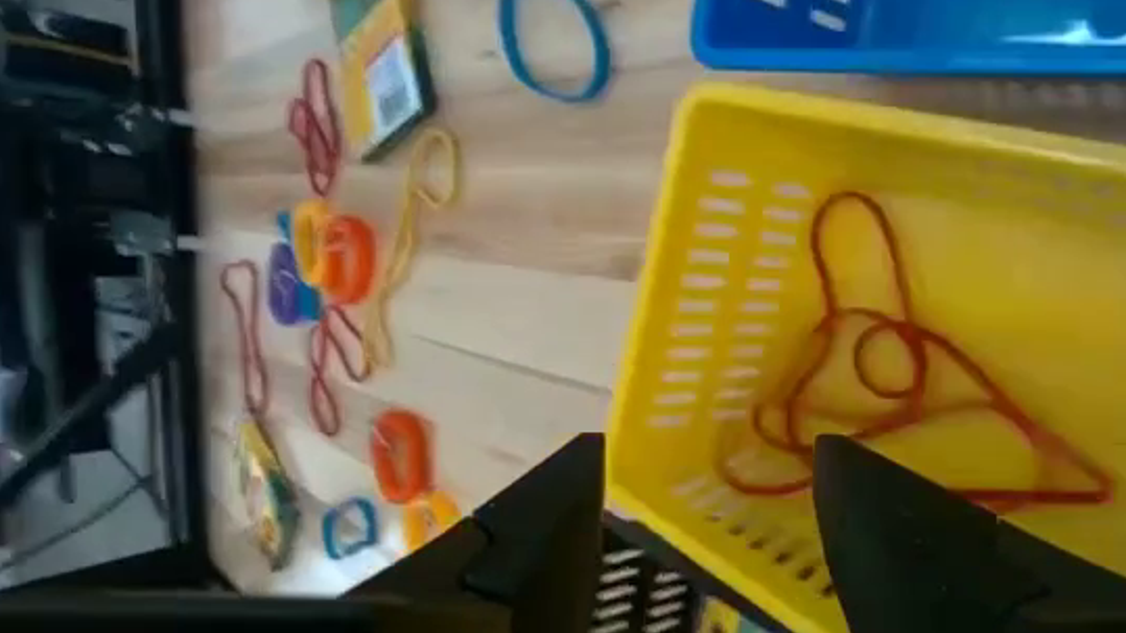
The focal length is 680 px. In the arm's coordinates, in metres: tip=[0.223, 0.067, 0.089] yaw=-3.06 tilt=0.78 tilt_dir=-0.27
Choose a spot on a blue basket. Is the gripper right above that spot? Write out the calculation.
Blue basket: at (1112, 19)
Spot straight below the gripper: (941, 379)
Offset right in the picture ≈ 0.032 m
Offset up in the picture ≈ 0.087 m
Picture right, in the arm's axes = (cos(yaw), sin(yaw)) = (cos(-3.06), sin(-3.06)) = (-0.997, -0.082)
Picture up, in the arm's axes = (-sin(yaw), cos(yaw)) = (0.082, -0.997)
Move = offset right · picture right + offset up · picture up = 0.032 · (-0.997, -0.082) + 0.087 · (0.082, -0.997) = (-0.025, -0.089) m
New position = tip + move = (0.223, 0.067) + (-0.025, -0.089) = (0.198, -0.022) m
Length of the move = √((-0.025)² + (-0.089)²) = 0.092 m
Lined up (within 0.02 m)? 0.092 ≥ 0.02, so no
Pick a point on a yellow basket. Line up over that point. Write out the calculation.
Yellow basket: at (1108, 260)
Spot straight below the gripper: (941, 379)
Offset right in the picture ≈ 0.036 m
Offset up in the picture ≈ 0.032 m
Picture right, in the arm's axes = (cos(yaw), sin(yaw)) = (cos(-3.06), sin(-3.06)) = (-0.997, -0.082)
Picture up, in the arm's axes = (-sin(yaw), cos(yaw)) = (0.082, -0.997)
Move = offset right · picture right + offset up · picture up = 0.036 · (-0.997, -0.082) + 0.032 · (0.082, -0.997) = (-0.033, -0.035) m
New position = tip + move = (0.223, 0.067) + (-0.033, -0.035) = (0.190, 0.032) m
Length of the move = √((-0.033)² + (-0.035)²) = 0.048 m
Already lined up (within 0.02 m)? 0.048 ≥ 0.02, so no
